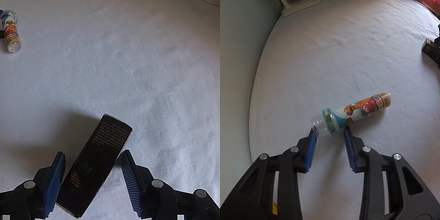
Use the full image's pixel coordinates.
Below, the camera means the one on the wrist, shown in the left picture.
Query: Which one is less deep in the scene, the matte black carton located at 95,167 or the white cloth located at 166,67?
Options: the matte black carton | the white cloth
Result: the matte black carton
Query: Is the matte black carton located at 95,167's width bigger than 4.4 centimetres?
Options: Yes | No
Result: No
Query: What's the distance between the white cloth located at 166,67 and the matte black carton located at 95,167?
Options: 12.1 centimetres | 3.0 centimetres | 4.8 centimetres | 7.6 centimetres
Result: 12.1 centimetres
